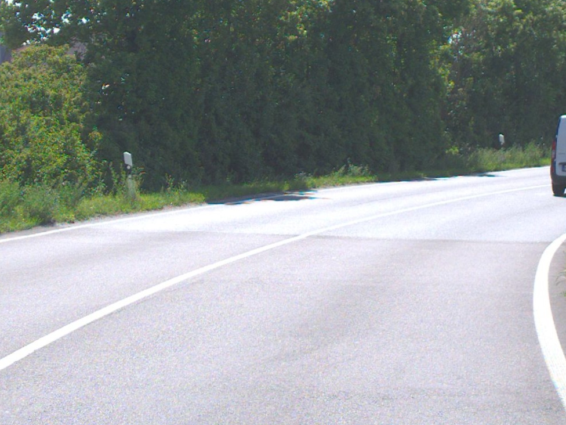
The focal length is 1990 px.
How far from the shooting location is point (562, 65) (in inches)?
2716

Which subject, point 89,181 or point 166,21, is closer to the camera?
point 89,181

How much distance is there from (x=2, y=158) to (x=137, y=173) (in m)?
5.46

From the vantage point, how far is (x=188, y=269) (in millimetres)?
21113

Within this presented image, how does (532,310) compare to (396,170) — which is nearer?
(532,310)

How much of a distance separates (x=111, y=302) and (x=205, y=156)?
25.9 metres

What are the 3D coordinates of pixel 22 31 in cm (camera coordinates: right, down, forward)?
(-543, -376, 4119)

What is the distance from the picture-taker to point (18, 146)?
33.7 metres

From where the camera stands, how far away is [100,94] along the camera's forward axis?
1514 inches

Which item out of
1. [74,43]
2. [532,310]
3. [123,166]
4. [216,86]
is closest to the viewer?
[532,310]

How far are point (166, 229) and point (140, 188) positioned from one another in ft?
18.3

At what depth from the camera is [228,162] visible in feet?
145

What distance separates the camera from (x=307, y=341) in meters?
14.4

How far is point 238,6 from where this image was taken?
43.9 metres

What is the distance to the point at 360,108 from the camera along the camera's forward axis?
174ft

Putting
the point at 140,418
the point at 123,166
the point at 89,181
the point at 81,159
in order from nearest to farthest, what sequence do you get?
the point at 140,418
the point at 89,181
the point at 81,159
the point at 123,166

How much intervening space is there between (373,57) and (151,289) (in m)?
34.7

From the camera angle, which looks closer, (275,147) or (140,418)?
(140,418)

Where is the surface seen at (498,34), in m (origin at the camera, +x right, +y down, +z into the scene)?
(7.21, -5.90, 66.70)

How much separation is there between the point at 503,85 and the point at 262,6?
1901cm

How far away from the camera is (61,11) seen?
138 feet

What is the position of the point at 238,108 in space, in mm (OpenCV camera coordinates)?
(-1000, -2346, 45017)

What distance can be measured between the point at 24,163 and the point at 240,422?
23124 mm
